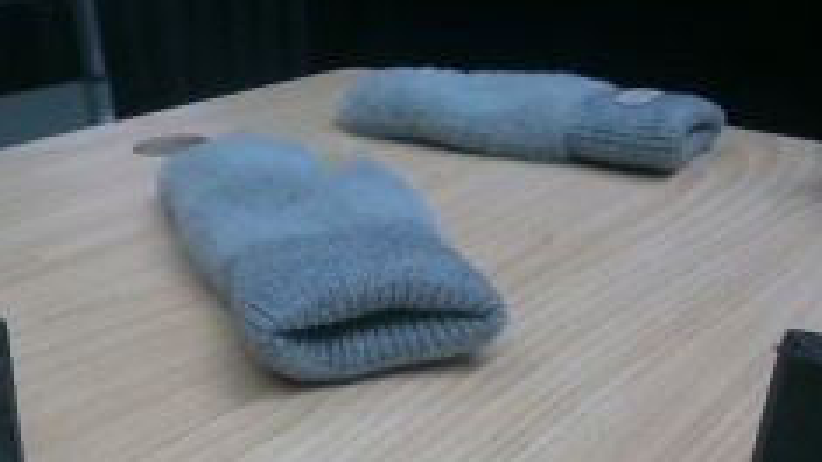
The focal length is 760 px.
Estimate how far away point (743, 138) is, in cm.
45.6
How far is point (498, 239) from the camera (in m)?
0.334
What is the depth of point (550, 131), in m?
0.413
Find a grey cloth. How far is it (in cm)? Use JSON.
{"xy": [547, 117], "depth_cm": 41.5}
